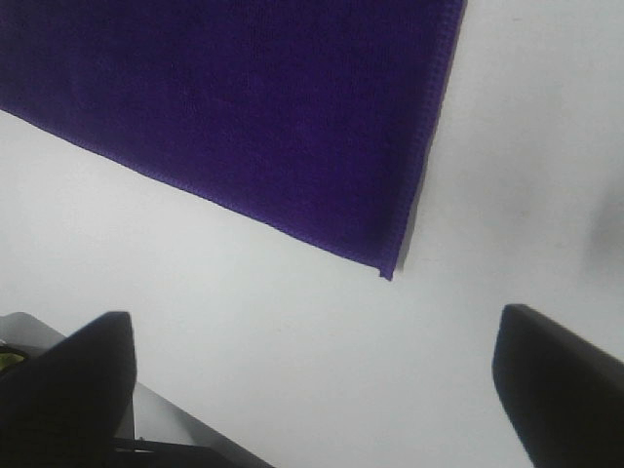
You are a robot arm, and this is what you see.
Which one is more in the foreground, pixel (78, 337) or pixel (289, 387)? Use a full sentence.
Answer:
Between pixel (78, 337) and pixel (289, 387), the one more in the foreground is pixel (78, 337).
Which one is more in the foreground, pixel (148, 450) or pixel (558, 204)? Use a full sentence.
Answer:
Between pixel (148, 450) and pixel (558, 204), the one more in the foreground is pixel (558, 204).
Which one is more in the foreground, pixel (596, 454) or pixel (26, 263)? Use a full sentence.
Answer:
Between pixel (596, 454) and pixel (26, 263), the one more in the foreground is pixel (596, 454).
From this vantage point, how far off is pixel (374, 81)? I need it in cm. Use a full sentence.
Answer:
Pixel (374, 81) sits 17.8 cm from the camera.
